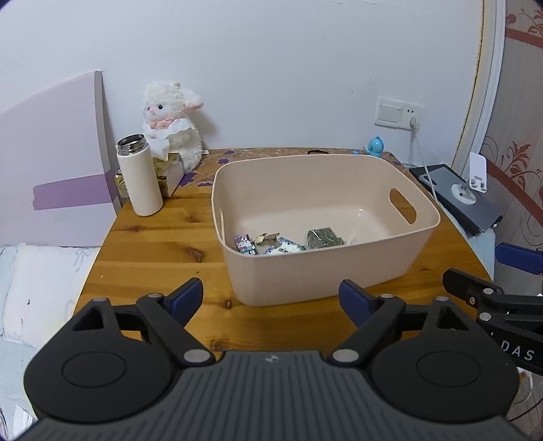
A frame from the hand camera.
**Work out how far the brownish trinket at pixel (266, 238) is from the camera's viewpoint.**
Roughly 38.7 cm from the viewpoint.

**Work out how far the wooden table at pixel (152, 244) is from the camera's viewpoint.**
Roughly 40.0 cm from the viewpoint.

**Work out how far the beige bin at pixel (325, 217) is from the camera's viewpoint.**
Roughly 45.6 cm from the viewpoint.

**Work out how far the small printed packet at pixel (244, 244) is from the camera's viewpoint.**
Roughly 37.1 cm from the viewpoint.

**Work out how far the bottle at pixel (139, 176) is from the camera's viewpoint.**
Roughly 40.3 cm from the viewpoint.

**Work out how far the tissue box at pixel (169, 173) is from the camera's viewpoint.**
Roughly 49.2 cm from the viewpoint.

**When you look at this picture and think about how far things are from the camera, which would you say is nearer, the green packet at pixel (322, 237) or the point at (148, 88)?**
The green packet at pixel (322, 237), I think.

